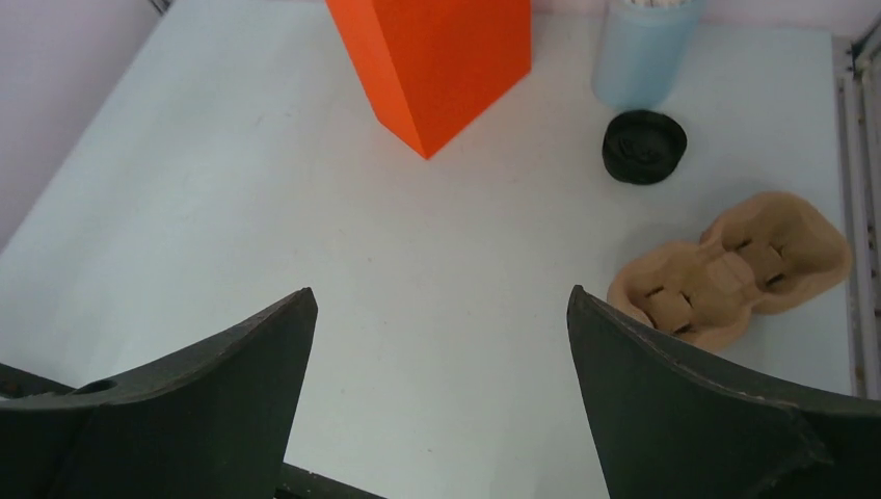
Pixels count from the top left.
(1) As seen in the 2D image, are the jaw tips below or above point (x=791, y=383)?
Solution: above
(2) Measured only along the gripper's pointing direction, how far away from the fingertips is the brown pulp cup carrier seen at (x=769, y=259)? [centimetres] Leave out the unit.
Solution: 19.3
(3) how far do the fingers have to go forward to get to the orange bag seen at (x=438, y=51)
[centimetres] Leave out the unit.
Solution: 39.3
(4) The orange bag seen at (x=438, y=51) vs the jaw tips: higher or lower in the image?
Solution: higher
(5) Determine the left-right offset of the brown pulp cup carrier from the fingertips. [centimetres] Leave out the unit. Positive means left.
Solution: -33.2
